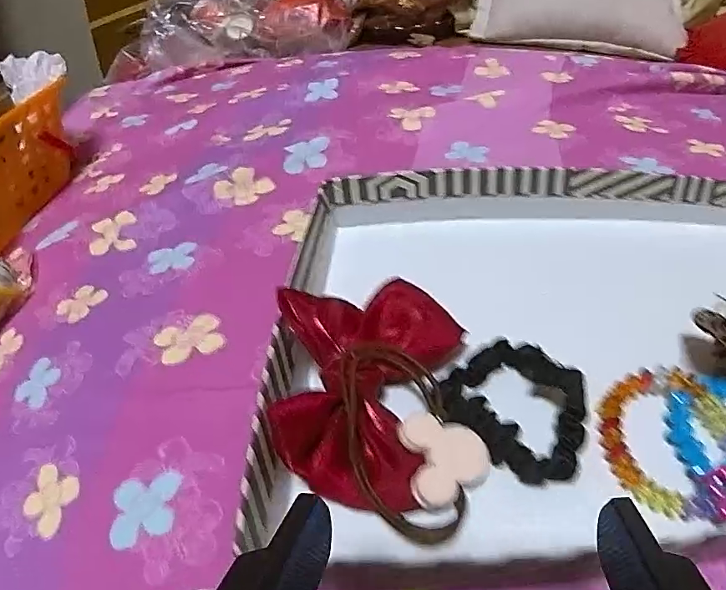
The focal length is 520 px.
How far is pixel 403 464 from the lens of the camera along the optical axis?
180 millimetres

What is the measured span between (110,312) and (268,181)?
156 mm

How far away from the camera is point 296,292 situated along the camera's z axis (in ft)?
0.735

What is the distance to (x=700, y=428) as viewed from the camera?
0.583 feet

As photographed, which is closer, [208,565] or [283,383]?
[208,565]

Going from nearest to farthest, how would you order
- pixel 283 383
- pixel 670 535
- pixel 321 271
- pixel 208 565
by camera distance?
1. pixel 670 535
2. pixel 208 565
3. pixel 283 383
4. pixel 321 271

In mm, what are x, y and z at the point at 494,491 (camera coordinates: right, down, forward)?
(48, 73, 178)

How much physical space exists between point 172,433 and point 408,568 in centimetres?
12.9

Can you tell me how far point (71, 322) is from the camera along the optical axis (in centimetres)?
31.1

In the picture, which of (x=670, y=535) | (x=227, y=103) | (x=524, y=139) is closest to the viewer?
(x=670, y=535)

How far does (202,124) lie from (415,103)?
0.791ft

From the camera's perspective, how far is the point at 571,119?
1.460 feet

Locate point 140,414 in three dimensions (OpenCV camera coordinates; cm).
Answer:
(-11.4, 5.5, 23.9)

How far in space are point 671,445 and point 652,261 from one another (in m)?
0.129

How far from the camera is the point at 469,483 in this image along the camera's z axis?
0.175 m

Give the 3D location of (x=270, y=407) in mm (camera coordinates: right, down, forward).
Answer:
(-34, 39, 181)

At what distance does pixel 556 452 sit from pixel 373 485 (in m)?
0.071

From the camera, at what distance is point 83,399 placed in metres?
0.255

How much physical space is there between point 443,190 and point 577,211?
0.278 ft

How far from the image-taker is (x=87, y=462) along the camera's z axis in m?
0.222

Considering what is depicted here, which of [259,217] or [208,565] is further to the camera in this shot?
[259,217]

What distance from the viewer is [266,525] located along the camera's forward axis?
0.163 meters

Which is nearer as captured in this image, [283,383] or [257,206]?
[283,383]
